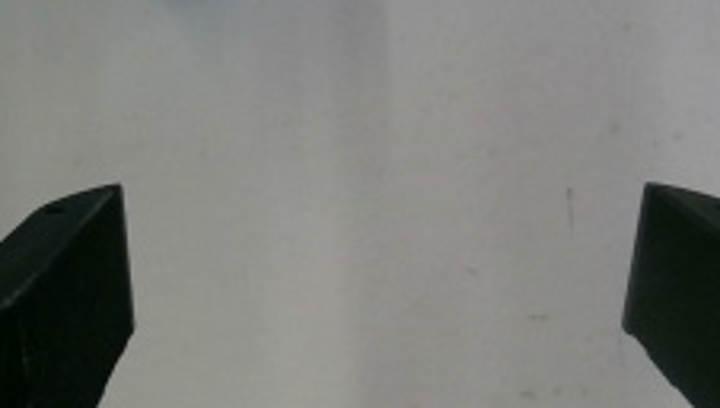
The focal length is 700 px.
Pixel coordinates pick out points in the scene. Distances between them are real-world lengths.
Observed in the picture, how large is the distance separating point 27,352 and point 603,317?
212 mm

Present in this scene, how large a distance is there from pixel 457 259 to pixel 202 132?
0.325ft

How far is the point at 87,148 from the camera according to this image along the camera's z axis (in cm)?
23.8

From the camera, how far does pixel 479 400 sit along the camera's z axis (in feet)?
0.795

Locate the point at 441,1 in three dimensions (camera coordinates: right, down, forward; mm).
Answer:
(28, -71, 243)

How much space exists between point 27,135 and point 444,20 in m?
0.153

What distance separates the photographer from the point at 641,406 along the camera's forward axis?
0.802 ft

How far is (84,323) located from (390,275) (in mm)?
164

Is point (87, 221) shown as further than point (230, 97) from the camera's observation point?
No

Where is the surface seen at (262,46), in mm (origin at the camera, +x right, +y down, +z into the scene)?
(-34, -55, 240)

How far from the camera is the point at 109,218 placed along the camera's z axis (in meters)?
0.092

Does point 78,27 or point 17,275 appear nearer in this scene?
point 17,275

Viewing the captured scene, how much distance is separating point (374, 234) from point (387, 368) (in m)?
0.046

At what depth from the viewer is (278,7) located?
9.48 inches

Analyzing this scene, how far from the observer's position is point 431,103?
0.795 feet

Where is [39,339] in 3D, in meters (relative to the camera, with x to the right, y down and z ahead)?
(-0.034, 0.014, 0.072)

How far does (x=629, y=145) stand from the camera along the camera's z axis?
0.803 feet

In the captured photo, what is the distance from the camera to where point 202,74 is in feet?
0.786

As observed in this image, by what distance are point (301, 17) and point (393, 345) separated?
0.119 metres

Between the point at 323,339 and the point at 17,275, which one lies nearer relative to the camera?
the point at 17,275

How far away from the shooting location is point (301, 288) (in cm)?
24.0
